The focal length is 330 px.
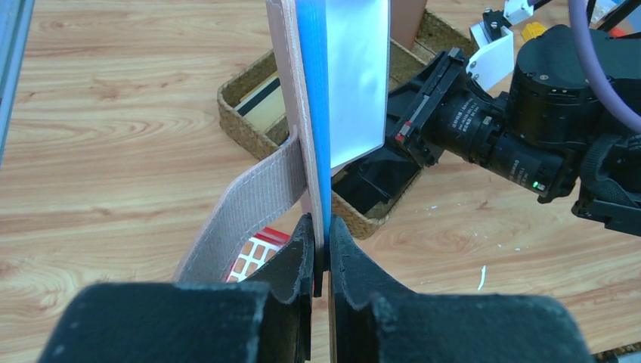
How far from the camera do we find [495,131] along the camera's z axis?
0.845 feet

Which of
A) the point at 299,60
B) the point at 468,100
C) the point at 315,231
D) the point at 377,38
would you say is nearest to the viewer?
the point at 299,60

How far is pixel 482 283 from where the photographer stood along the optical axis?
0.41 meters

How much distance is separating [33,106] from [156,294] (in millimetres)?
532

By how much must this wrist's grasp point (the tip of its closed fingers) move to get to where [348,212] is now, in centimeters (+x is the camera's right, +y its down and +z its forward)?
(2.6, 1.4, 21.3)

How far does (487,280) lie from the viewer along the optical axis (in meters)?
0.41

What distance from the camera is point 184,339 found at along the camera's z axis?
3.1 cm

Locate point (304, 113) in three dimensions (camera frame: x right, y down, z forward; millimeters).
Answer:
(-7, -21, 96)

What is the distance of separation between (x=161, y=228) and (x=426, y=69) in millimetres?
334

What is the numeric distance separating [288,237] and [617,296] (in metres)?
0.44

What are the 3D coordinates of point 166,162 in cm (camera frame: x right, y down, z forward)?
(-20.2, -2.8, 41.0)

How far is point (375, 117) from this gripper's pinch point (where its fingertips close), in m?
0.09

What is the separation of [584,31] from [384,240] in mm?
292

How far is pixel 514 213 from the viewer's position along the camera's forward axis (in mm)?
458

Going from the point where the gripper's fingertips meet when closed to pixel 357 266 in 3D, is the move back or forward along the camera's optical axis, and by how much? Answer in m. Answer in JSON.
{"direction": "back", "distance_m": 0.061}

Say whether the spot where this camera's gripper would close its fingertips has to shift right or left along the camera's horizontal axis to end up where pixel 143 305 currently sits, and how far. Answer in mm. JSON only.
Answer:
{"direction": "left", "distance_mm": 17}

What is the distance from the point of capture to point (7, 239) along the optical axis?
34.9 cm

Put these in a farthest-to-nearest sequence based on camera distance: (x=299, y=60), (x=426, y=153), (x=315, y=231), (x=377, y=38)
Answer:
(x=426, y=153)
(x=377, y=38)
(x=315, y=231)
(x=299, y=60)

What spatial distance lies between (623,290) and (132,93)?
2.350 ft

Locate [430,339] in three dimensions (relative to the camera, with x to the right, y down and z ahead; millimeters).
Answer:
(10, 15, 31)

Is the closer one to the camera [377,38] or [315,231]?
[315,231]

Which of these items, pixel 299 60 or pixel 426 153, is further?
pixel 426 153

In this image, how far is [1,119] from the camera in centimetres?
40.1

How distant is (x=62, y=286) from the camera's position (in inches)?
13.33

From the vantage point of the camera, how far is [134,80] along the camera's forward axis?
1.474 ft

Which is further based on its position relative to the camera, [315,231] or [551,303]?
[315,231]

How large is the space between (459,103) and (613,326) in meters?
0.38
